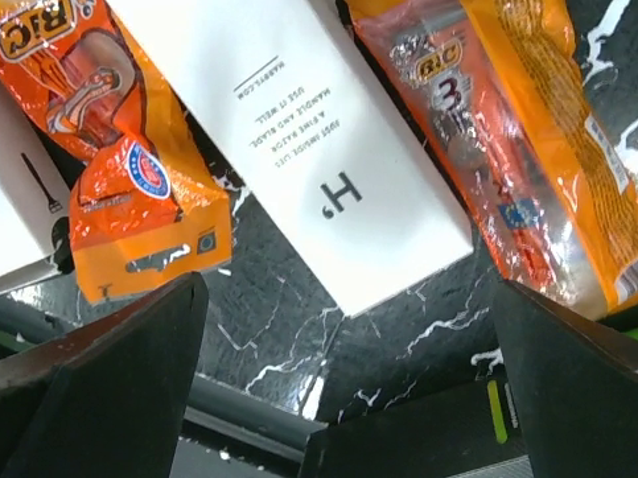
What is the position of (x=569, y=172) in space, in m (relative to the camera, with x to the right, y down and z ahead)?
(0.086, -0.023, 0.170)

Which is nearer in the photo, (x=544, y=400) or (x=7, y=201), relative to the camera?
(x=544, y=400)

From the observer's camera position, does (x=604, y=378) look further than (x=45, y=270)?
No

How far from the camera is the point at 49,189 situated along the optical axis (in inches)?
8.98

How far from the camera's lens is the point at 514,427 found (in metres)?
0.20

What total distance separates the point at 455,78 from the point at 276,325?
14.2cm

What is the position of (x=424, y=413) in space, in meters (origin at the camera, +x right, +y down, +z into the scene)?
(0.049, 0.081, 0.240)

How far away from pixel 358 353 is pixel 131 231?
117mm

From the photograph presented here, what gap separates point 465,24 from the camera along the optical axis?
16.6cm

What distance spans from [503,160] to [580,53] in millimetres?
52

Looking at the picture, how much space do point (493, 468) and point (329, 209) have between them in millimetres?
116

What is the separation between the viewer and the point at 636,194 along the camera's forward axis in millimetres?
187

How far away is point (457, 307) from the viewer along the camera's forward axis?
0.757ft

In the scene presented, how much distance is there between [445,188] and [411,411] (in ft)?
0.39

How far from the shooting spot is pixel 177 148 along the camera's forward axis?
20.2cm

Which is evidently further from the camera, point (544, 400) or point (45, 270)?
point (45, 270)

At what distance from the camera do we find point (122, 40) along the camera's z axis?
0.20 meters

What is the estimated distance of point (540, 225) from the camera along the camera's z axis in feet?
0.60

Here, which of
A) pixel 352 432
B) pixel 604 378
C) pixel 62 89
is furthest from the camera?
pixel 352 432

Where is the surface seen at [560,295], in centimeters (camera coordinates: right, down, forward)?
(9.6, 2.2, 20.0)

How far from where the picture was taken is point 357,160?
178 millimetres

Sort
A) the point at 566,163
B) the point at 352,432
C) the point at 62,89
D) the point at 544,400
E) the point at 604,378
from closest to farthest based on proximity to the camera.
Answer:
the point at 604,378
the point at 544,400
the point at 566,163
the point at 62,89
the point at 352,432

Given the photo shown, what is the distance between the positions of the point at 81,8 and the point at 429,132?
0.14 meters
